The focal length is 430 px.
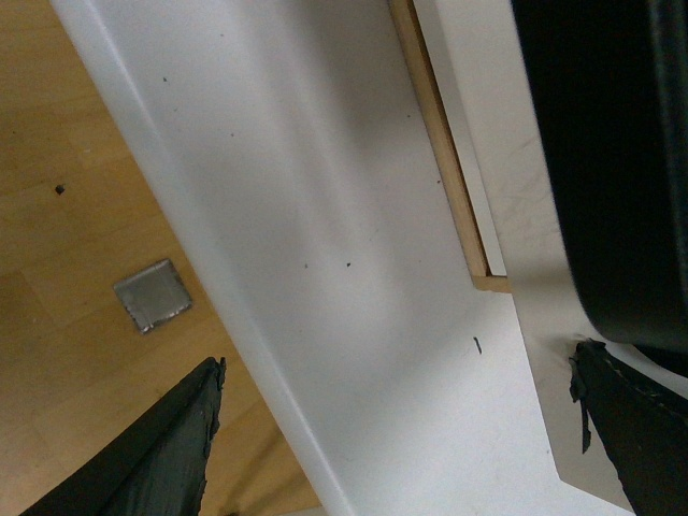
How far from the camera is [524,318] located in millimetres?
110

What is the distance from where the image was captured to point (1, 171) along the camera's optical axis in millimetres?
767

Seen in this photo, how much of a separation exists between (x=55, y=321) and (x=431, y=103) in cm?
84.4

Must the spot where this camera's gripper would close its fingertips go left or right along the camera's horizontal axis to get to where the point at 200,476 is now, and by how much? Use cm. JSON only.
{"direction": "left", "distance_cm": 3.8}

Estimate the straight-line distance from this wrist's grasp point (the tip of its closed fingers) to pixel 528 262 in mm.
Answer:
42

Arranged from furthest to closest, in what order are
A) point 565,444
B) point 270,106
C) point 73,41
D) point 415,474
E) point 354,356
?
point 415,474
point 354,356
point 270,106
point 73,41
point 565,444

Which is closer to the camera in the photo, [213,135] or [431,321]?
[213,135]

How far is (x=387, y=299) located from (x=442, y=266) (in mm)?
50

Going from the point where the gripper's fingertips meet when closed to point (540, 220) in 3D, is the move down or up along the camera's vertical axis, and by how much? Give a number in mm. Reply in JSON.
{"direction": "up", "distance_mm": 32}

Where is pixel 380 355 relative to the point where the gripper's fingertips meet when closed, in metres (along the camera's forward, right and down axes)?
(0.135, 0.012, 0.028)

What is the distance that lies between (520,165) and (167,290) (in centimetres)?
91.5

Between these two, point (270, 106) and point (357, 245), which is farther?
point (357, 245)

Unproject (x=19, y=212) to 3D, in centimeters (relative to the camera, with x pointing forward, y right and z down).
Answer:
(78.0, -59.8, -9.4)

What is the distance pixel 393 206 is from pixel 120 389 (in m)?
0.83

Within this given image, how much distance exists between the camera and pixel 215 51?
0.18 m

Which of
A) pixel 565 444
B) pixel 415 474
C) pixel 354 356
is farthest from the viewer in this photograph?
pixel 415 474

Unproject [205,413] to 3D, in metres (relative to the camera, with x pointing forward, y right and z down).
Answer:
(0.090, -0.029, 0.032)

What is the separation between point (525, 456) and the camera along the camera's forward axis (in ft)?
1.09

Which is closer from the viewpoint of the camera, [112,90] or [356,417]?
[112,90]

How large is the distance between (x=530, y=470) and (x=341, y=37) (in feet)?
1.12

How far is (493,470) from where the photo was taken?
30.7cm

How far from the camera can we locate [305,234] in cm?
20.4

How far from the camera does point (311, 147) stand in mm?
206

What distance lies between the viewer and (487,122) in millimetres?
93

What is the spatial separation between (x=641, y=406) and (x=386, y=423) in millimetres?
175

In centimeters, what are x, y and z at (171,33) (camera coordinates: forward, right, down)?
(16.6, -6.8, -9.0)

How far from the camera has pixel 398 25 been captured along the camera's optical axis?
233mm
